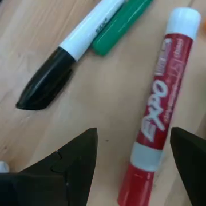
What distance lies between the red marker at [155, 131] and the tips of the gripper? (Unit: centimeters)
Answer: 1.3 cm.
